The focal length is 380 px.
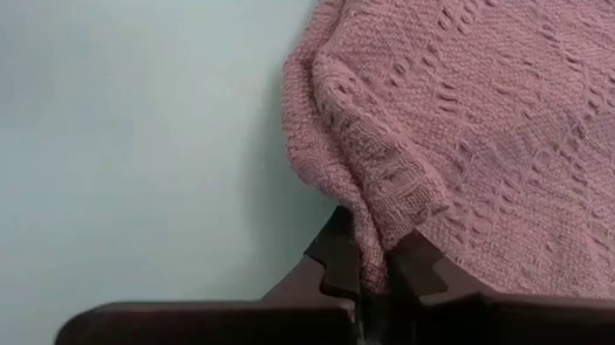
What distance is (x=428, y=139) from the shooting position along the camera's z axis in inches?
4.93

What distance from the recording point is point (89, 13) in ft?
0.414

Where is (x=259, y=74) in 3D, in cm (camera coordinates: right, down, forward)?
(-1.7, -3.6, 13.6)

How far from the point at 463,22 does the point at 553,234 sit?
8.6cm

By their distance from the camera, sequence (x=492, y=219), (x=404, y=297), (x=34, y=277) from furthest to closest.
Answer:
(x=492, y=219)
(x=34, y=277)
(x=404, y=297)

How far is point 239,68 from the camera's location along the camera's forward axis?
0.135 m

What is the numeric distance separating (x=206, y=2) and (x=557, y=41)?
14.5 cm

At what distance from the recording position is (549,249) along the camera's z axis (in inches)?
5.19

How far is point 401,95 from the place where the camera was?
0.127 m

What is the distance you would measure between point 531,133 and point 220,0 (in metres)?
0.130

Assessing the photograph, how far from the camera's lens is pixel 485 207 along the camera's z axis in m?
0.128

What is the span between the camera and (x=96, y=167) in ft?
0.361

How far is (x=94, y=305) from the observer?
0.098m

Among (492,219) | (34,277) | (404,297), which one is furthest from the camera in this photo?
(492,219)

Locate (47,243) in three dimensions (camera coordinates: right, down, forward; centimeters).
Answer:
(-6.8, 1.9, 10.0)

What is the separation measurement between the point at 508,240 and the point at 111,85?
0.466 feet

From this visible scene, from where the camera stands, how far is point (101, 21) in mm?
126

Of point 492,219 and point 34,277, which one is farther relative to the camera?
point 492,219

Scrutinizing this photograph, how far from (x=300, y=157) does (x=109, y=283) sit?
0.200 ft

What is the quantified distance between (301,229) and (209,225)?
0.028 metres

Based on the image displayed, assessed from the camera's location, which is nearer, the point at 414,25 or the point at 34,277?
the point at 34,277

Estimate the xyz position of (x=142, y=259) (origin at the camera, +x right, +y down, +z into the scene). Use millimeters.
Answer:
(-45, 24, 105)

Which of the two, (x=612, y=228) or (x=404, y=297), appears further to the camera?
(x=612, y=228)
